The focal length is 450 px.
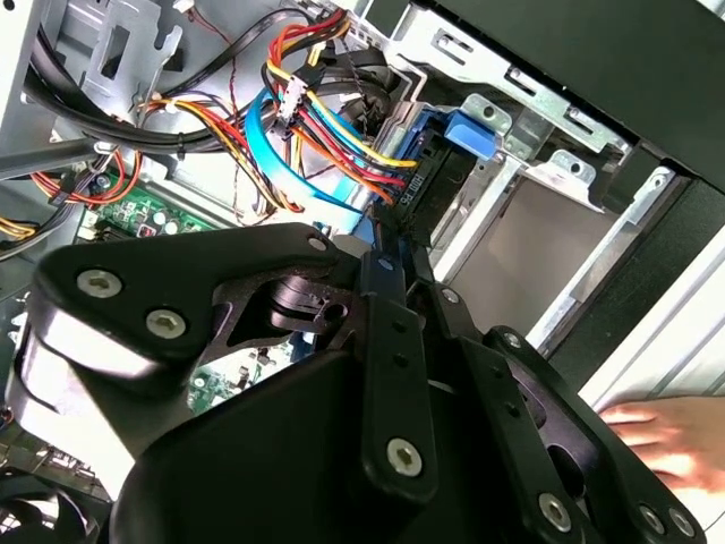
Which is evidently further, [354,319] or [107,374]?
[354,319]

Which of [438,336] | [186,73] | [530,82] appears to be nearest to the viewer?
[438,336]

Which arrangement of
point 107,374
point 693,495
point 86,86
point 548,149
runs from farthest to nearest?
point 693,495, point 86,86, point 548,149, point 107,374

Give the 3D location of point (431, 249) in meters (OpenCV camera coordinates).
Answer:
(0.027, -0.008, 0.174)

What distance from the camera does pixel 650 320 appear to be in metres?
0.353

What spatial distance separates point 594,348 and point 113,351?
0.153 metres

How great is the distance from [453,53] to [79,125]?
17.7 cm

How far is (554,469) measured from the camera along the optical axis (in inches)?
2.97

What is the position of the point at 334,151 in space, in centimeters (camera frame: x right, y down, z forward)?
(-0.9, -4.1, 15.4)

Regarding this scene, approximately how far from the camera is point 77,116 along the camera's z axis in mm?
202

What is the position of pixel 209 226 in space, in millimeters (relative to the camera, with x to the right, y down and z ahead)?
(-106, -30, 311)

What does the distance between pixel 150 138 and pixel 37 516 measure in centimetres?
28.0

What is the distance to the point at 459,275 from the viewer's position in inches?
12.95

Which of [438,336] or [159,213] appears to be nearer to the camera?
[438,336]

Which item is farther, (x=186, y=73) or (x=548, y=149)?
(x=186, y=73)

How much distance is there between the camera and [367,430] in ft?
0.216

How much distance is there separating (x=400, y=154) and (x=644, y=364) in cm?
32.3

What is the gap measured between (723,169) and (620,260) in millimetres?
40

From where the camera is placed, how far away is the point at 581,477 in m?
0.093

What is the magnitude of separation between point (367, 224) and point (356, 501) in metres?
0.107

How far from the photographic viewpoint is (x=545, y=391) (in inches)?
4.22

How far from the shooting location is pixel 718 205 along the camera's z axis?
141 mm

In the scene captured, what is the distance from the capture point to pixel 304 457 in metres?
0.067
